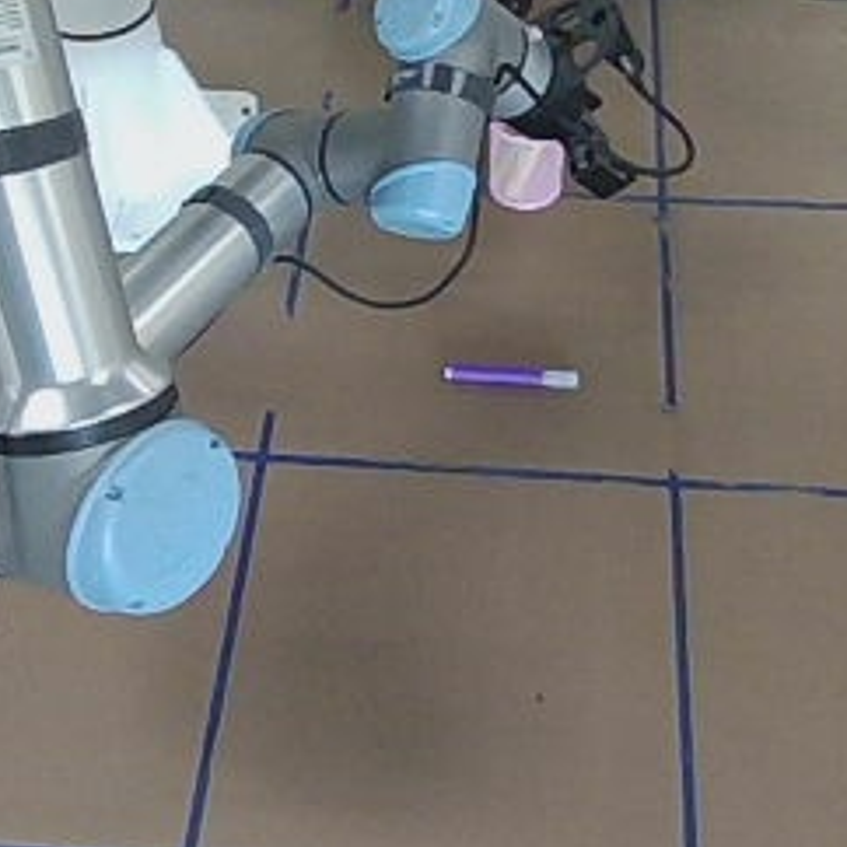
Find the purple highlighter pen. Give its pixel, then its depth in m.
(495, 376), 1.307 m
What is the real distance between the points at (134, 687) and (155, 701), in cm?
2.4
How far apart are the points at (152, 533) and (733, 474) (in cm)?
69.1
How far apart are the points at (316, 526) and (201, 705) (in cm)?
20.6
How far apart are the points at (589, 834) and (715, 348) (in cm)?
55.1
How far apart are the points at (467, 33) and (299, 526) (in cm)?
47.6
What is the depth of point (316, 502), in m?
1.229
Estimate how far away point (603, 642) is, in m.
1.141
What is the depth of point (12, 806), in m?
1.056
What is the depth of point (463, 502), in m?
1.229
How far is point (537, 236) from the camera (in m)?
1.439
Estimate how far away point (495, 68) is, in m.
0.995
